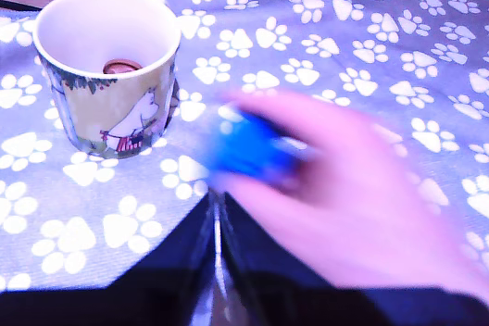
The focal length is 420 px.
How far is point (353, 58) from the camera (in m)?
0.369
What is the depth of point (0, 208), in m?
0.243
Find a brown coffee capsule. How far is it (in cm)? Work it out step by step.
Location: (117, 66)
Edge pixels: (105, 66), (140, 66)
Span in pixels = 140 − 105 = 35 px
Physical span ≈ 2.5 cm
Depth = focal length × physical span ÷ span in pixels = 420 × 2.5 ÷ 35 = 30.0 cm
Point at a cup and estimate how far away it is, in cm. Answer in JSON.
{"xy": [92, 31], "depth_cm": 27.8}
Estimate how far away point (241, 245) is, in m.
0.093
